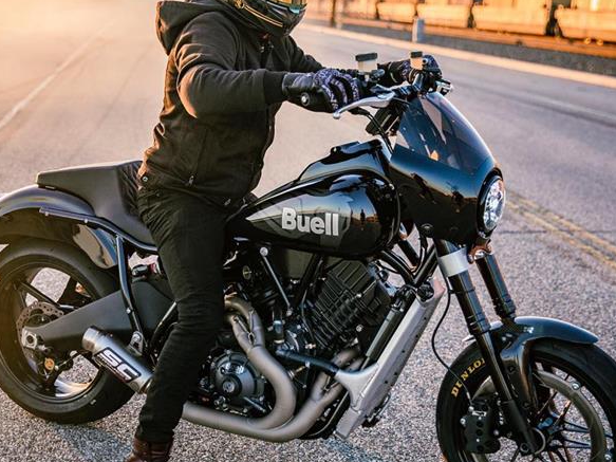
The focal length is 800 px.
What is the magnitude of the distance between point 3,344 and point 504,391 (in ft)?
7.63

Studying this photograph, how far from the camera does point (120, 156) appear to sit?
967cm

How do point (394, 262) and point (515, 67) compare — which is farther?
point (515, 67)

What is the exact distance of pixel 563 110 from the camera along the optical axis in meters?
16.1

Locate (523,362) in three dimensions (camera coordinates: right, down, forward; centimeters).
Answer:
(76, 46, 284)

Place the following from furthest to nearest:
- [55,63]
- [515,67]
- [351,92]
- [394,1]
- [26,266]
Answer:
[394,1]
[515,67]
[55,63]
[26,266]
[351,92]

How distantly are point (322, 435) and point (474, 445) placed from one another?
0.58m

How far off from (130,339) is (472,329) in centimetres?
145

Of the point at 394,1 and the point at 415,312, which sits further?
the point at 394,1

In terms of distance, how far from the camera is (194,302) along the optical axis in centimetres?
298

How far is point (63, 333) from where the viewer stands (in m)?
3.54

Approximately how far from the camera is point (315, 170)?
2.91m

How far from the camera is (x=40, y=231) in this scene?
11.6 feet

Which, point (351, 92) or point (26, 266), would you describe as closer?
point (351, 92)

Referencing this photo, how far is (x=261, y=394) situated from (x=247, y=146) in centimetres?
99

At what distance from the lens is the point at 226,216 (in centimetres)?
312

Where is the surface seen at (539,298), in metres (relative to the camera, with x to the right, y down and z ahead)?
(1.59, 0.47, 5.57)

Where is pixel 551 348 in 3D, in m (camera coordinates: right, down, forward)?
(0.85, 0.41, 2.85)

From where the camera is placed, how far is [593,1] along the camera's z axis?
37.4 meters

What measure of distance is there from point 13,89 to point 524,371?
14.7 m

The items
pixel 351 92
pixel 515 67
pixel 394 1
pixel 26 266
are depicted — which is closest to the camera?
pixel 351 92

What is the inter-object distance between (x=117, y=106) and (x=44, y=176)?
10.7 metres

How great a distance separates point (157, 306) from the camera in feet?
11.1
